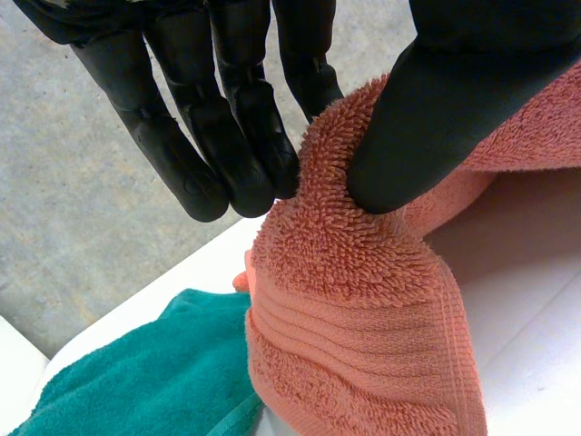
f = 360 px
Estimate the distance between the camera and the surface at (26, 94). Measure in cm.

53.6 centimetres.

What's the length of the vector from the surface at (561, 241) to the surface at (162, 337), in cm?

32.1 centimetres.

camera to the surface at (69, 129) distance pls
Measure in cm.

56.4 centimetres.

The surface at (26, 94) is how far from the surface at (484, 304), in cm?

65.7 centimetres.

